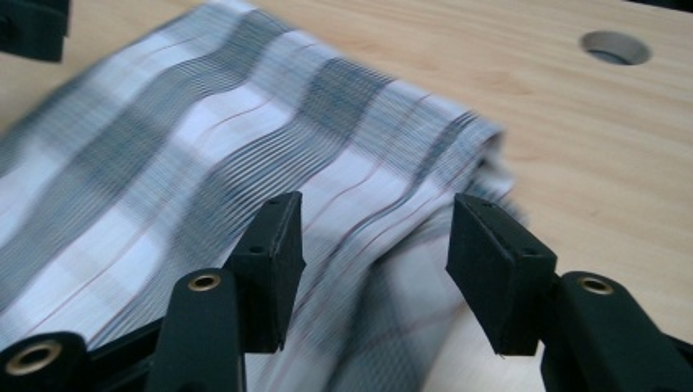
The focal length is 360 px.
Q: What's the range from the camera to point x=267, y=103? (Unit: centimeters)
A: about 21.5 centimeters
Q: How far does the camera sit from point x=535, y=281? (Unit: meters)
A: about 0.070 meters
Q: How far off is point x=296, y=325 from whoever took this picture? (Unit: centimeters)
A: about 14.0 centimeters
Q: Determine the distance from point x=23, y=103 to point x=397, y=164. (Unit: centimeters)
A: about 27.2 centimeters
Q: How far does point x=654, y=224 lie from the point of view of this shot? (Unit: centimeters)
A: about 17.7 centimeters
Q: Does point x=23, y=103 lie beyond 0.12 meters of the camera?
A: yes
